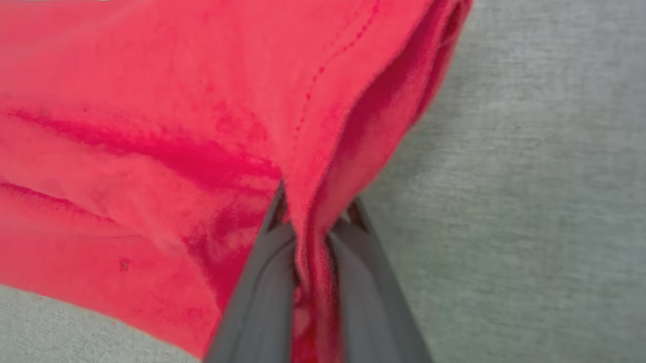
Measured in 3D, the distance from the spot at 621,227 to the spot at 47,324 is twenty-four centimetres.
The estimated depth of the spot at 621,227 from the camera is eleven centimetres.
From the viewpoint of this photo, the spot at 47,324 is eighteen centimetres away.
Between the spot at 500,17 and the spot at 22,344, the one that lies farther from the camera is the spot at 22,344.
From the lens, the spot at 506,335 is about twelve centimetres away.
